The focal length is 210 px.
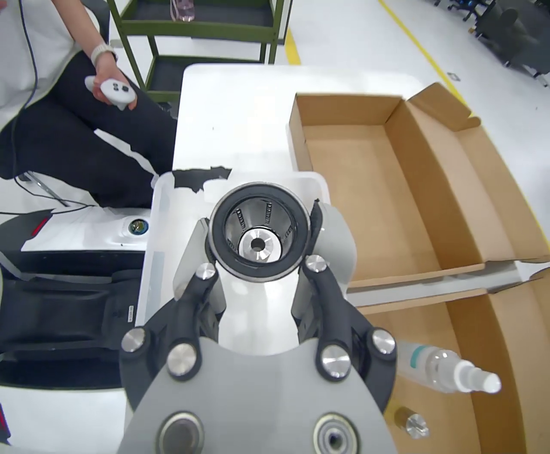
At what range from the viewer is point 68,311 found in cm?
49.4

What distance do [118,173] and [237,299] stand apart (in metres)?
0.468

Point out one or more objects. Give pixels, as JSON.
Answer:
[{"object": "clear bin", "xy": [307, 185]}]

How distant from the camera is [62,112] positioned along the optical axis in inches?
17.93

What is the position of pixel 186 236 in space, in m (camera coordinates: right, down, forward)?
(-0.122, 0.027, 0.305)

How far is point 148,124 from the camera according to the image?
54.0cm

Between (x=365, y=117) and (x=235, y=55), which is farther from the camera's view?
(x=235, y=55)

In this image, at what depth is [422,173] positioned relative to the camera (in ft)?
1.112

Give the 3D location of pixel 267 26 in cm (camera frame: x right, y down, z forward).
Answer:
(-0.7, -84.5, 86.5)

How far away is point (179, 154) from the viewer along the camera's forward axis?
36.2 centimetres

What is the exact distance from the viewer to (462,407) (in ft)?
0.776

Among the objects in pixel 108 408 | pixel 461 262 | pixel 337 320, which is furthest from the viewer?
pixel 108 408

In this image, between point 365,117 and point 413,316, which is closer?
point 413,316

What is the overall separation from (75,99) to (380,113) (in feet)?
2.328

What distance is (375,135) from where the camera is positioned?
40.8cm

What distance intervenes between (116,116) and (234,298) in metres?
0.554

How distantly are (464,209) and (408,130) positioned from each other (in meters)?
0.171

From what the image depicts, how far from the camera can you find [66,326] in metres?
0.482
